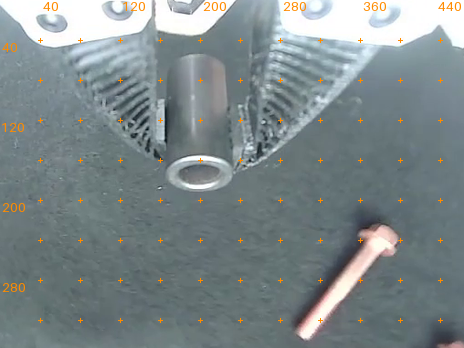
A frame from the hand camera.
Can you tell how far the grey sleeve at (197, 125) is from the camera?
12.1 centimetres
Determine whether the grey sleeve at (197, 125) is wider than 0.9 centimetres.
Yes
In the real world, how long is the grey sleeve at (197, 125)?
4.5 centimetres
